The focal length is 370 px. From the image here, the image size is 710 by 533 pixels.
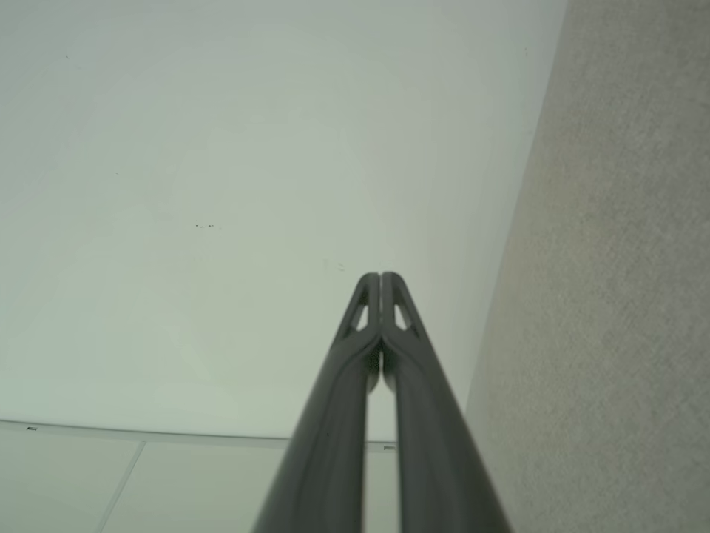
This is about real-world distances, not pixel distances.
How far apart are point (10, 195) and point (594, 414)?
0.786m

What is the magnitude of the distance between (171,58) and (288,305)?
0.394m

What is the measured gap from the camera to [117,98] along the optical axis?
1.598 ft

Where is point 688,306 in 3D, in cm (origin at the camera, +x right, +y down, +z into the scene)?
(14.6, 1.8, 14.5)

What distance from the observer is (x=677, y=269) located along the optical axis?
15.1 centimetres

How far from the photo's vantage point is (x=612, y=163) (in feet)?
0.641

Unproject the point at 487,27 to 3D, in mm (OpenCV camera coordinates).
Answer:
(163, -296, 427)

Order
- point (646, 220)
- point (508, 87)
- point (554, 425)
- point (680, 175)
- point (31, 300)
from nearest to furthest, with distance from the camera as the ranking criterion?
1. point (680, 175)
2. point (646, 220)
3. point (554, 425)
4. point (508, 87)
5. point (31, 300)

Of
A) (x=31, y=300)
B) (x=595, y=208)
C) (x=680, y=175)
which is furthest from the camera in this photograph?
(x=31, y=300)

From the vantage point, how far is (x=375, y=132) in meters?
0.487

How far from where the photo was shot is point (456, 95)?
1.520ft

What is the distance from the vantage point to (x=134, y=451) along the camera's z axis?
789mm

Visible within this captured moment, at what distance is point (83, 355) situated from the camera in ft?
2.319

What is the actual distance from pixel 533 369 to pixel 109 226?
2.049 ft

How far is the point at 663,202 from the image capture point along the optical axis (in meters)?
0.158

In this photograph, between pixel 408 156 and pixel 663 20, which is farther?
pixel 408 156

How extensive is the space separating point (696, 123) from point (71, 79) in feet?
2.119

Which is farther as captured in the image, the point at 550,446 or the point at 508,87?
the point at 508,87

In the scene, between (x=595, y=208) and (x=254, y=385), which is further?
(x=254, y=385)

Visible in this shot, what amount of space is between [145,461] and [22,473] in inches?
9.05

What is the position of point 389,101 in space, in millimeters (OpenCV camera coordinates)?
(45, -218, 470)

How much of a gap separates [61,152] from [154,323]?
12.05 inches

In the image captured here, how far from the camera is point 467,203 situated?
529 millimetres
